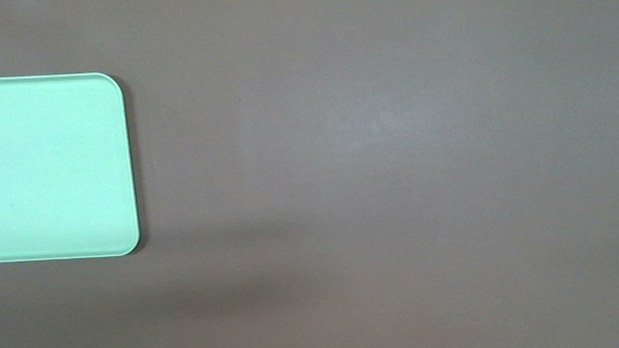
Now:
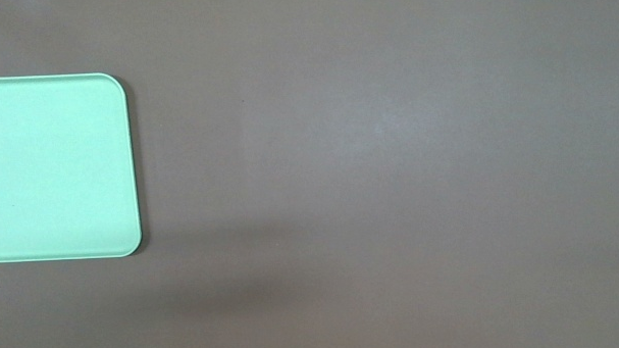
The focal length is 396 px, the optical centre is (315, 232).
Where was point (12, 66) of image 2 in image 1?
[9, 67]
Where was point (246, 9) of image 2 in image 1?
[242, 8]
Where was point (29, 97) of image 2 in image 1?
[26, 97]
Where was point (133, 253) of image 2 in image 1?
[131, 252]
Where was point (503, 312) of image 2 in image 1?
[500, 309]
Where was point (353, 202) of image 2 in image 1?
[350, 200]
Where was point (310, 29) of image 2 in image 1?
[306, 27]
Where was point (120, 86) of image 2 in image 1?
[118, 85]
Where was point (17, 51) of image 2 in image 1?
[14, 51]
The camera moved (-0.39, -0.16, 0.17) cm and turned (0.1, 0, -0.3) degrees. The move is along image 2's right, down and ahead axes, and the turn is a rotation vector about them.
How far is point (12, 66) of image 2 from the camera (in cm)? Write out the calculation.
In image 1: (9, 67)
Lens distortion: small
Without the rotation = (9, 67) rotated by (-0.1, 0, 0.3) degrees = (10, 66)
Parallax in x = 10 - 12 = -2 px, too small to triangulate
Depth ≈ 55.9 cm
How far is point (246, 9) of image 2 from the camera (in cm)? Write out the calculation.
In image 1: (242, 8)
Lens distortion: small
Without the rotation = (242, 8) rotated by (-0.1, 0, 0.3) degrees = (243, 9)
Parallax in x = 243 - 246 = -3 px, too small to triangulate
Depth ≈ 54.7 cm
